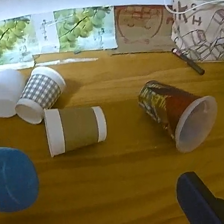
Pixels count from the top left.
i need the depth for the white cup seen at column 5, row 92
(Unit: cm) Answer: 40.0 centimeters
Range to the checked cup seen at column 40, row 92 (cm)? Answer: 38.1 centimeters
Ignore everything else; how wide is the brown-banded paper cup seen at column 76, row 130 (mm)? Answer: 59 millimeters
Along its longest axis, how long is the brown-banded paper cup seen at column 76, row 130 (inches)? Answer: 3.3 inches
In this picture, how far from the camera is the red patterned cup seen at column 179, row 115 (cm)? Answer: 28.6 centimeters
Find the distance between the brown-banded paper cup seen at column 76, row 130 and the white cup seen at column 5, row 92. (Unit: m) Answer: 0.167 meters
